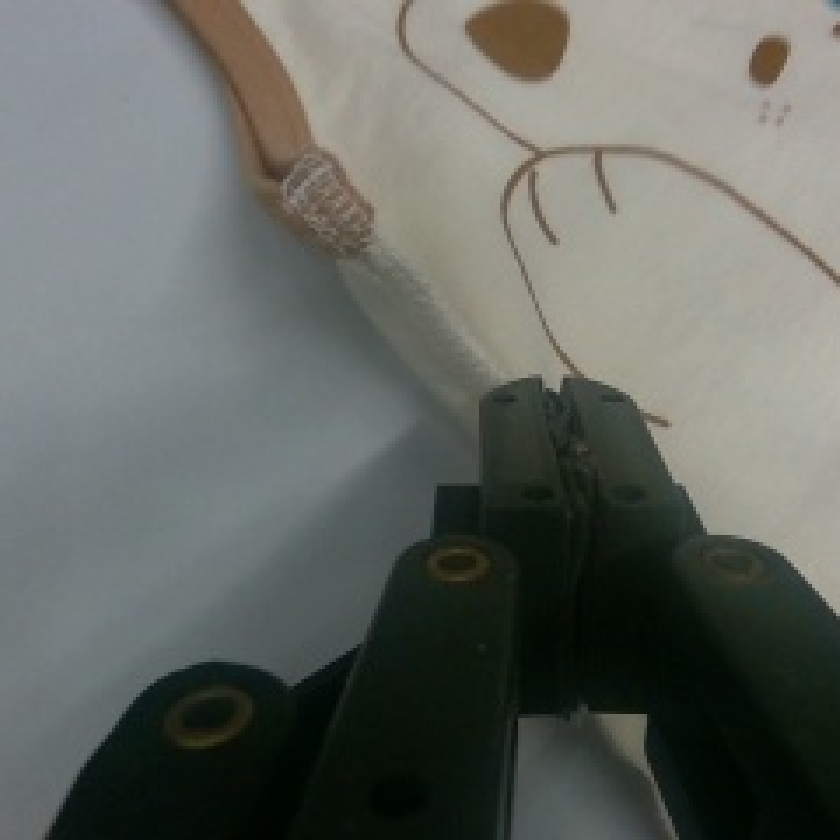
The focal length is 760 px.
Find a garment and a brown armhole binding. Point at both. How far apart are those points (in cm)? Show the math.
Garment: at (838, 218), depth ≈ 13.8 cm
Brown armhole binding: at (306, 190), depth ≈ 11.9 cm
Gap across the image ≈ 9.3 cm
Depth gap = 13.8 - 11.9 = 1.9 cm
Straight-line distance = sqrt(gap across the image^2 + depth gap^2) = sqrt(9.3^2 + 1.9^2) = 9.5 cm
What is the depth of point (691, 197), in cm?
13.8
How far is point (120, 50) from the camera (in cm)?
14.5
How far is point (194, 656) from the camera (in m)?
0.107
